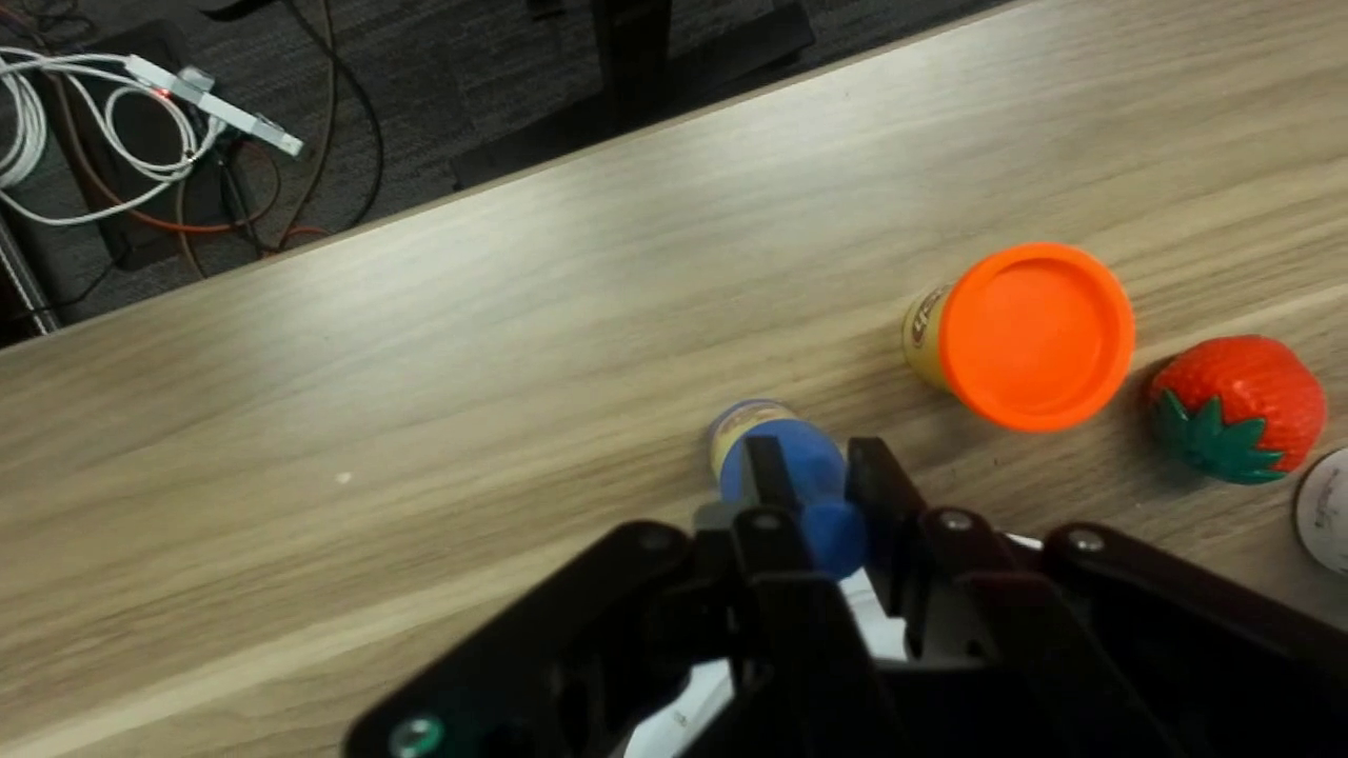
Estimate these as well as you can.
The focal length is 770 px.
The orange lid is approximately two inches in width.
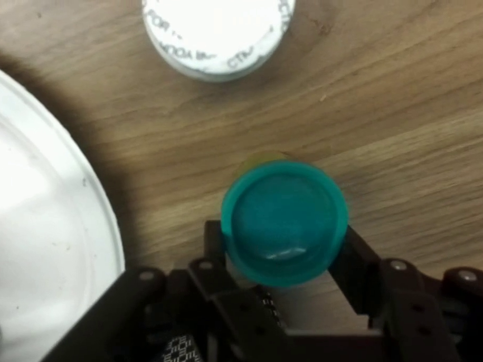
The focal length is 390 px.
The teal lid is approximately two inches in width.
